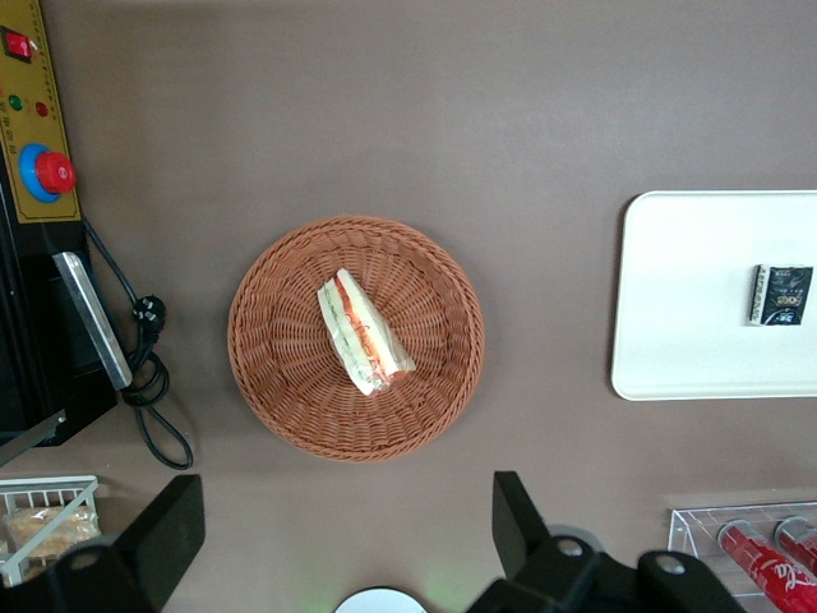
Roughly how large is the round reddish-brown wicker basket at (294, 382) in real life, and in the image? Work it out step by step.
Physical span ≈ 28.9 cm
Edges: (229, 339), (483, 339)
Apparent span = 483 − 229 = 254 px
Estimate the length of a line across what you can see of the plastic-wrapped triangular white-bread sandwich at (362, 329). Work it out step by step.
Physical span ≈ 5.8 cm
Edges: (336, 348), (381, 317)
Apparent span = √((381 − 336)² + (348 − 317)²) = 55 px
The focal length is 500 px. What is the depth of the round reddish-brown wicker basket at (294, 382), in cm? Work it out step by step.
Depth = focal length × physical span ÷ apparent span = 500 × 28.9 ÷ 254 = 56.9 cm
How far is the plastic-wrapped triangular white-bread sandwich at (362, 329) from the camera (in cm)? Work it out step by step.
Depth = focal length × physical span ÷ apparent span = 500 × 5.8 ÷ 55 = 52.7 cm
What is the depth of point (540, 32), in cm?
55.0
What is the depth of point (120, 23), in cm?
53.6
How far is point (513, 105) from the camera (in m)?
0.566
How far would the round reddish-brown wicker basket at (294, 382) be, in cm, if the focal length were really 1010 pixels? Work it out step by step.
Depth = focal length × physical span ÷ apparent span = 1010 × 28.9 ÷ 254 = 114.9 cm
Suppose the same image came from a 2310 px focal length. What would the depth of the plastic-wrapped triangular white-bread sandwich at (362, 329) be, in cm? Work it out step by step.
Depth = focal length × physical span ÷ apparent span = 2310 × 5.8 ÷ 55 = 243.6 cm
